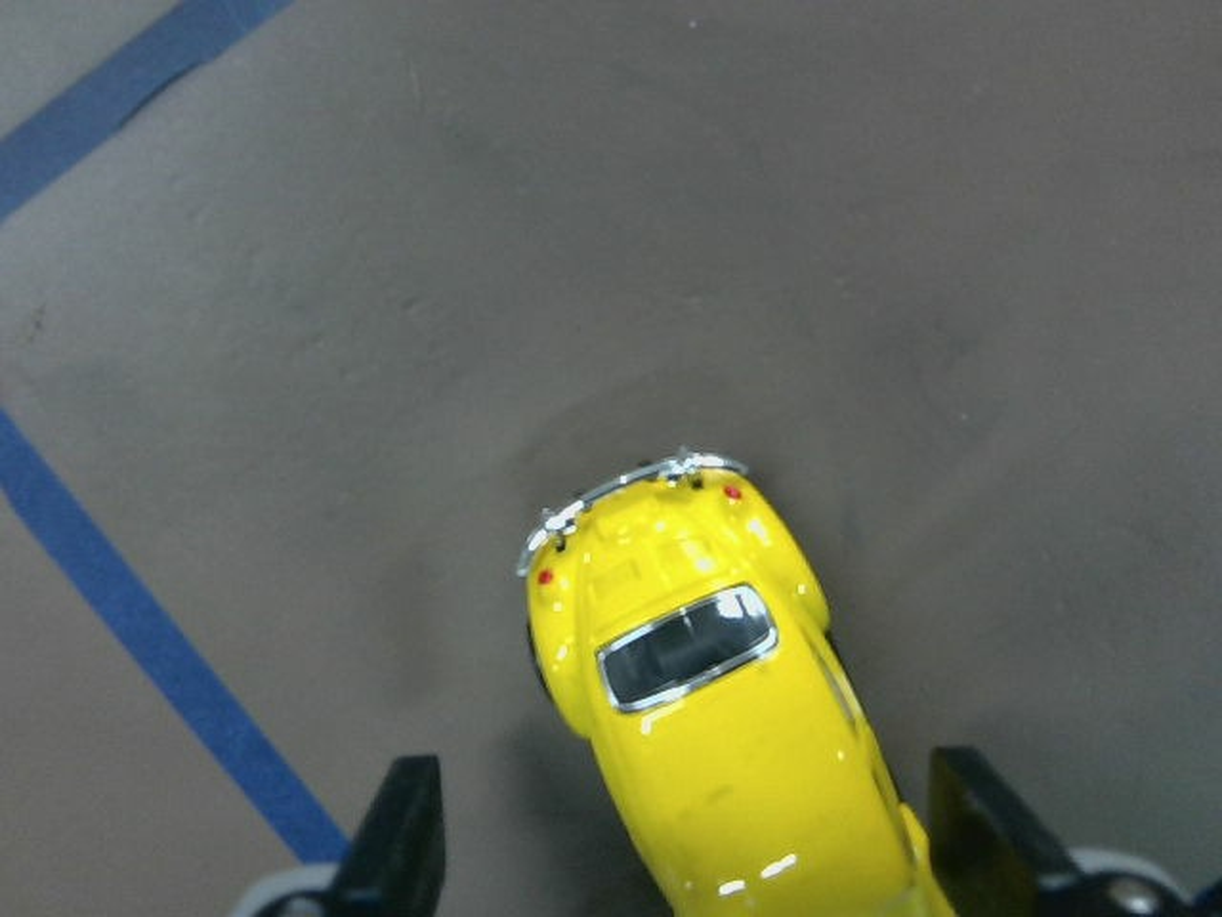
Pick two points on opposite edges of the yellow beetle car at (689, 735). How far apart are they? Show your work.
True span ≈ 3.9 cm
Endpoints: (602, 773), (843, 671)
Span in the image = √((843 - 602)² + (773 - 671)²) = 262 px
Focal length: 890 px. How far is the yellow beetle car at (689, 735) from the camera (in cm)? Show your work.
Depth = focal length · true span / span in the image = 890 · 3.9 / 262 = 13.2 cm
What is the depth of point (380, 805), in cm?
12.4
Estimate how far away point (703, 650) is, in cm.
12.7
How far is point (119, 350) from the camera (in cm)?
15.1
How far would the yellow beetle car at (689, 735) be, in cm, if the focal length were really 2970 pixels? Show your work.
Depth = focal length · true span / span in the image = 2970 · 3.9 / 262 = 44.2 cm
